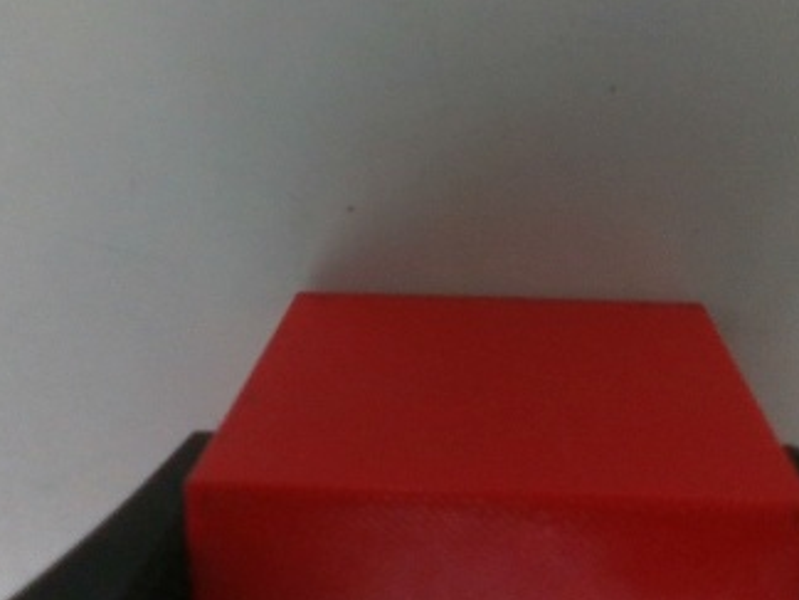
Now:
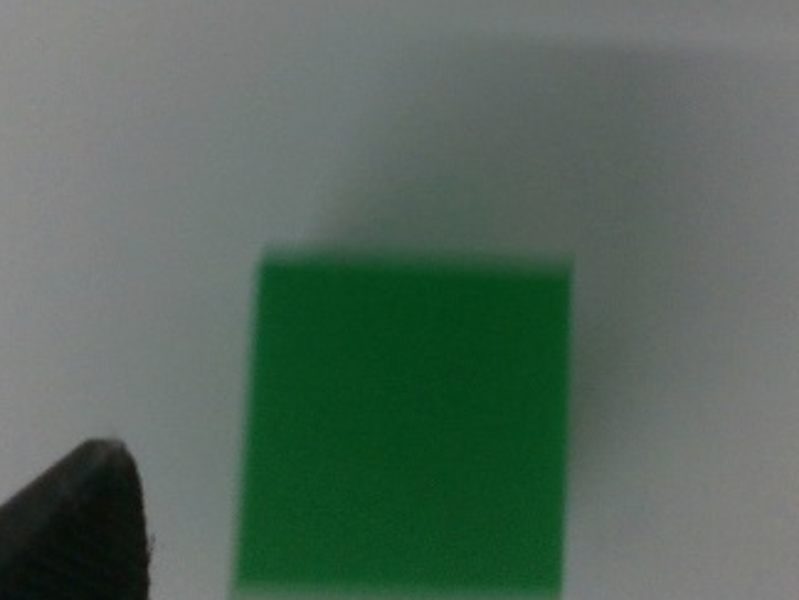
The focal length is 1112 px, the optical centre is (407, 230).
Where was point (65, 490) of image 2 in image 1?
on the gripper
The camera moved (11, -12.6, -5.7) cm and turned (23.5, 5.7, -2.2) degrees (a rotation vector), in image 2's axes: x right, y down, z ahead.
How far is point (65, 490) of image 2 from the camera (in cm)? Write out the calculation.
Match in image 1: it moves with the camera, so can't triangulate
Depth ≈ 10.3 cm
